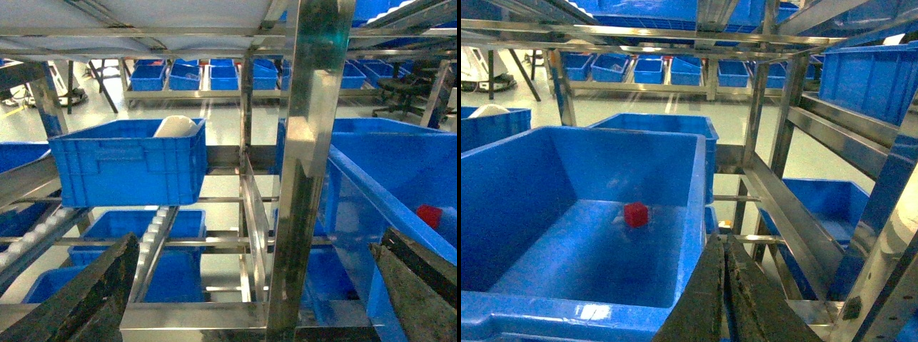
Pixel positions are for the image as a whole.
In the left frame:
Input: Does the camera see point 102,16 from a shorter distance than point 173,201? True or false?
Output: True.
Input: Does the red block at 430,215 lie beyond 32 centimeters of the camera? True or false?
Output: True.
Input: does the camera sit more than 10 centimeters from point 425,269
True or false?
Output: False.
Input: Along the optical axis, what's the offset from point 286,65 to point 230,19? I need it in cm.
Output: 14.5 centimeters.
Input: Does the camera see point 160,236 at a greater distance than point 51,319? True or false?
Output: True.
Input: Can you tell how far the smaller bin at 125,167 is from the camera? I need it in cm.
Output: 63.0 centimeters.
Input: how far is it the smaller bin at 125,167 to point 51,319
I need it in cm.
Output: 60.3 centimeters.
